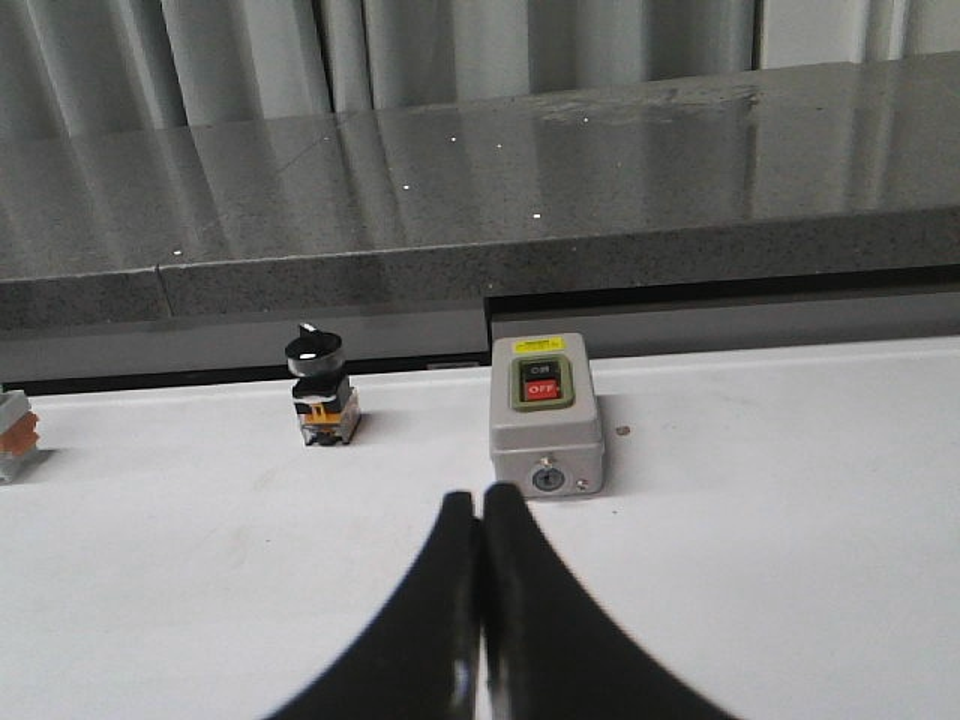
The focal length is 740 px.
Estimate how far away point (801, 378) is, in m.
0.476
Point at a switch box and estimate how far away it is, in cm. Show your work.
Location: (545, 416)
Opposite edges: (491, 419), (598, 412)
Apparent size = √((598 - 491)² + (419 - 412)²) = 107 px
True size ≈ 5.4 cm
Depth = focal length × true size / apparent size = 740 × 5.4 / 107 = 37.3 cm
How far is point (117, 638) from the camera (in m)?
0.342
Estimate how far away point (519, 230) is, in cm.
50.4
